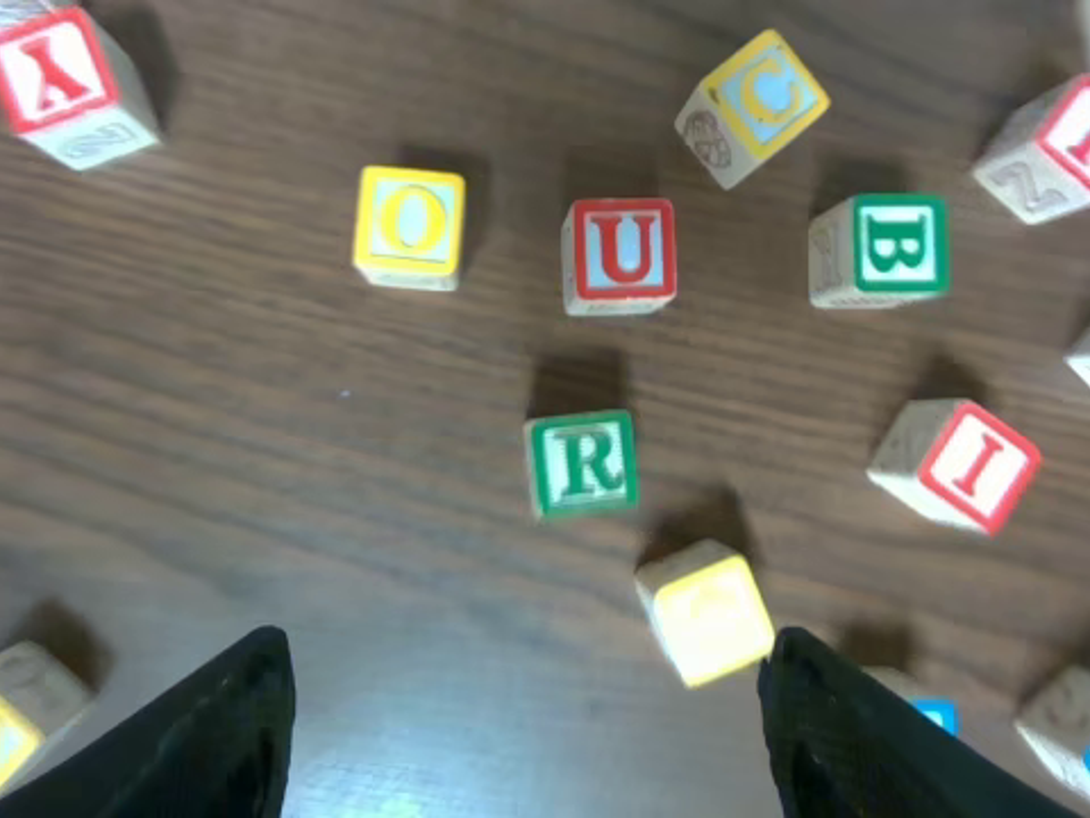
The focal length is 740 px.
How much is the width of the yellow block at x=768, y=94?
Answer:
2.8 centimetres
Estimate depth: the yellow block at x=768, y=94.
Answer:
21.8 centimetres
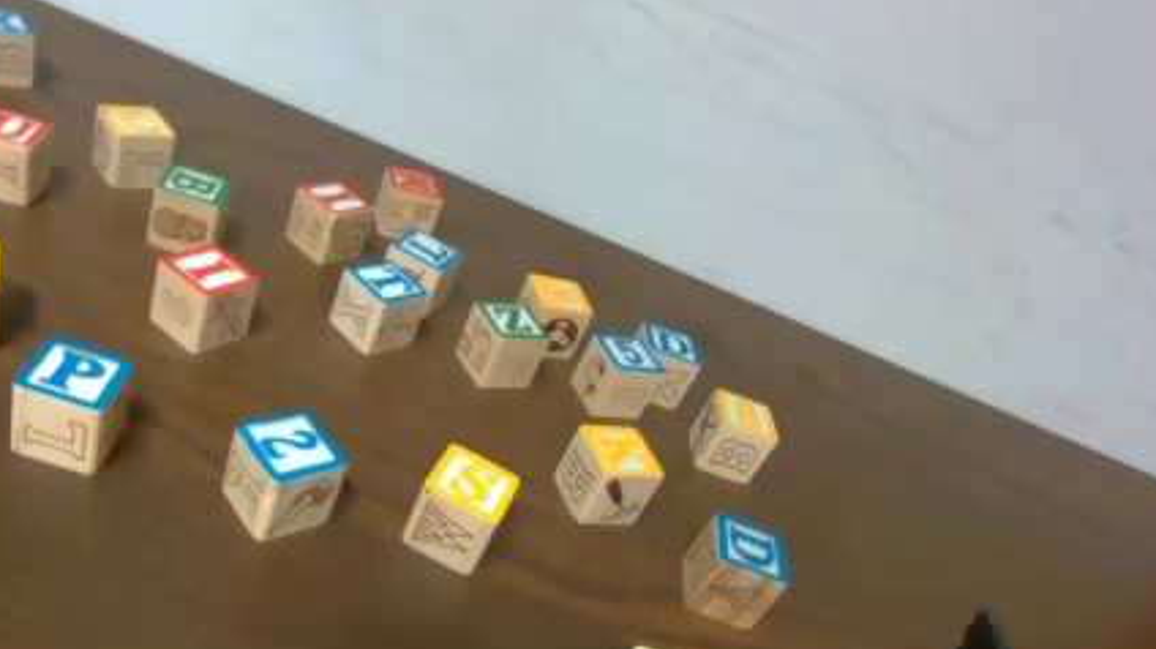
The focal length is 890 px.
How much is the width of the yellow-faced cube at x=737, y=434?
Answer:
3.8 centimetres
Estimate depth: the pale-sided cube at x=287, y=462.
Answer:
29.6 centimetres
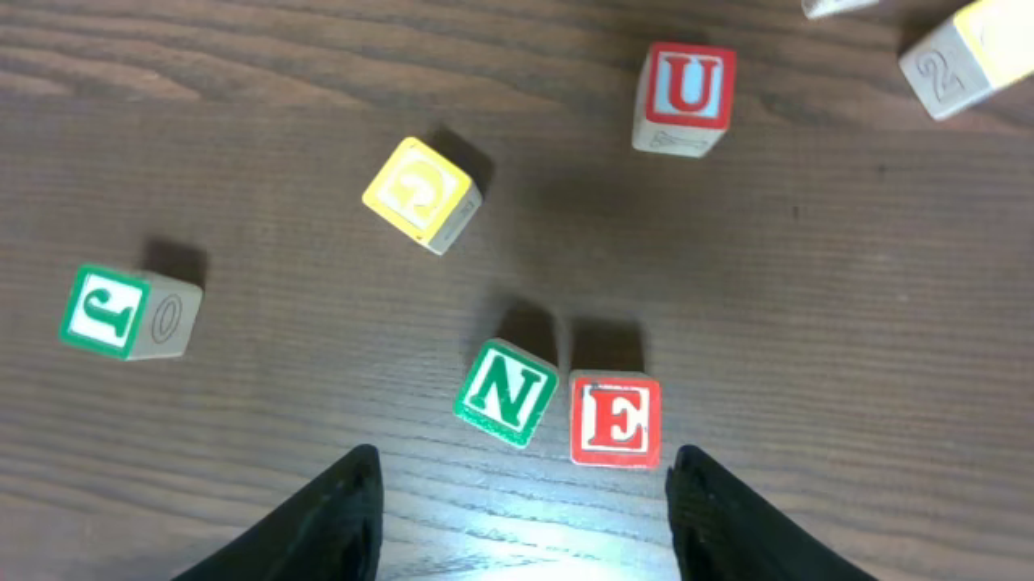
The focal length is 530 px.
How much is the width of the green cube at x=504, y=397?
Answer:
2.9 centimetres
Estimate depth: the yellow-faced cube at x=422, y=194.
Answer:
18.9 centimetres
